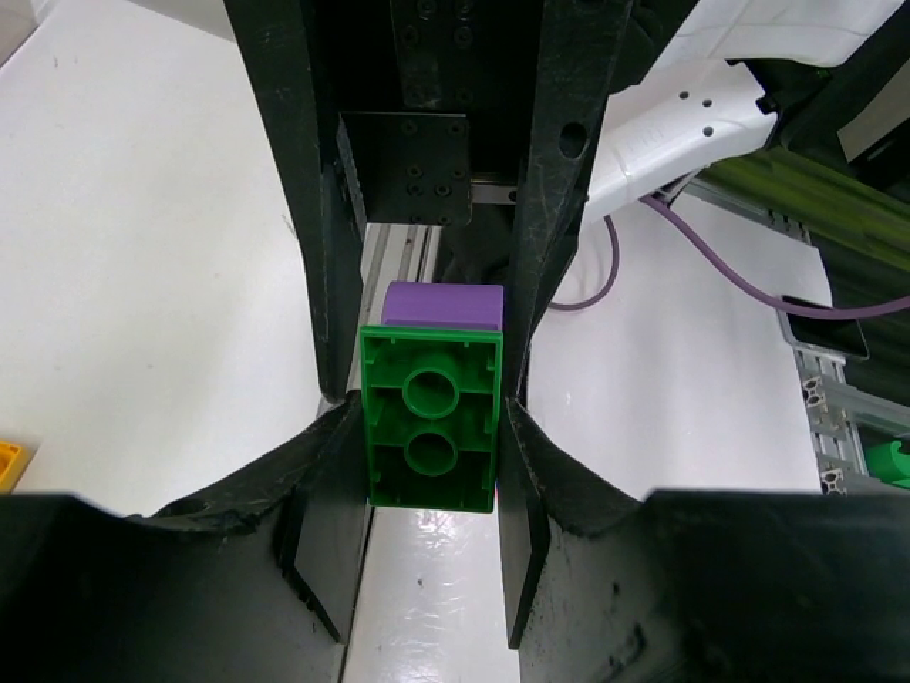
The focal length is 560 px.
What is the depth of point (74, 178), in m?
0.491
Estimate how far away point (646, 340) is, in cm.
64.9
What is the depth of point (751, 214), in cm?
84.1
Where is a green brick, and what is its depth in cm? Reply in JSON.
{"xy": [431, 380], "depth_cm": 13.6}
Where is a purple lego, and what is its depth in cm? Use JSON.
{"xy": [415, 305], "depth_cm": 14.7}
